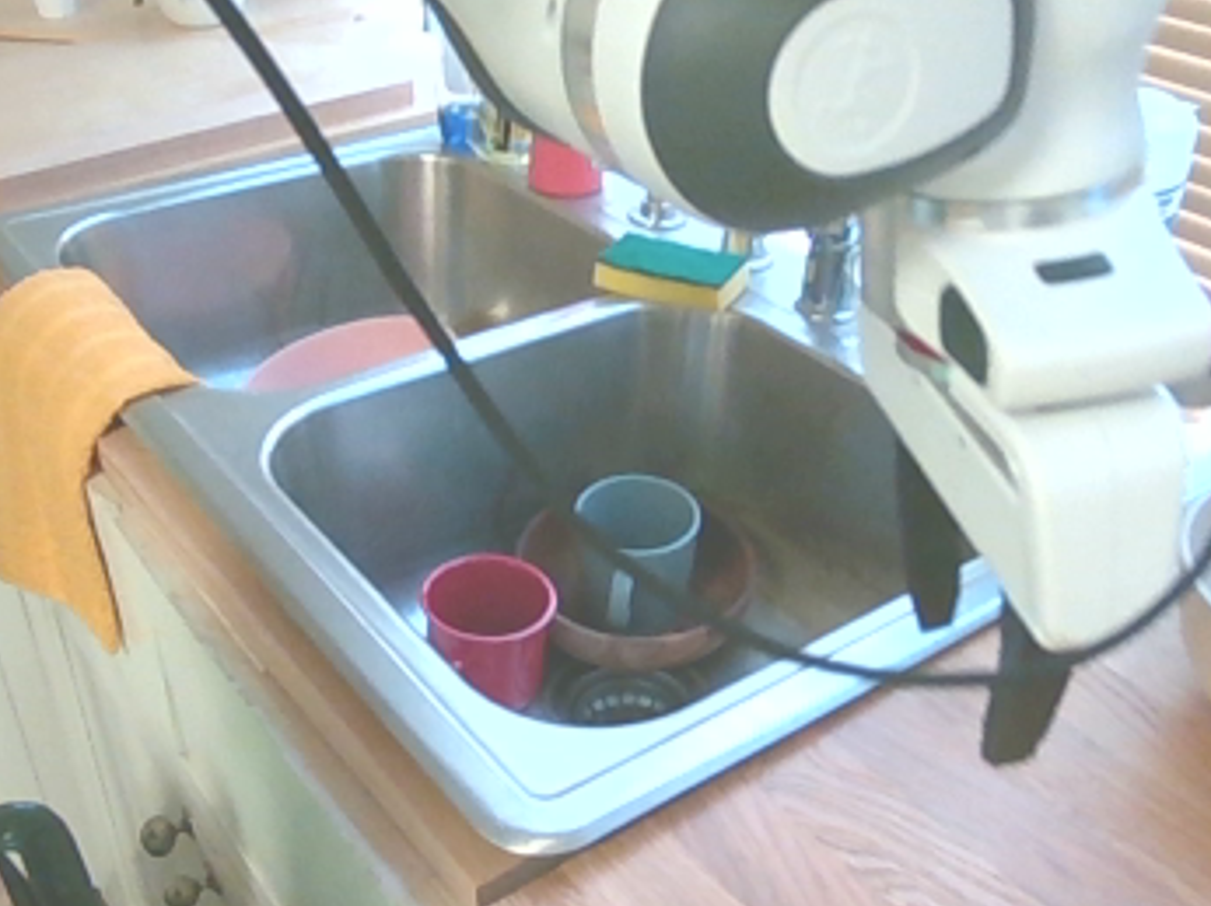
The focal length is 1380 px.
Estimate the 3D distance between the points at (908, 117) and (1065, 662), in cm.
20.7
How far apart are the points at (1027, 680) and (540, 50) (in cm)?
25.7
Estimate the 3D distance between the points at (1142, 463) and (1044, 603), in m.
0.047
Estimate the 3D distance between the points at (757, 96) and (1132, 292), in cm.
12.6
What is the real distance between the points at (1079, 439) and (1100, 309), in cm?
3.5
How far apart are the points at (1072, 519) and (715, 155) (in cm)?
14.3
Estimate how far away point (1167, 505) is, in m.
0.378
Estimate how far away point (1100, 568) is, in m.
0.385
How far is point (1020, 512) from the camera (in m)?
0.406
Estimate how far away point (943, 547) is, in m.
0.548
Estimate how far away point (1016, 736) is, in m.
0.482
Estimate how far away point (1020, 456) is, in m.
0.379
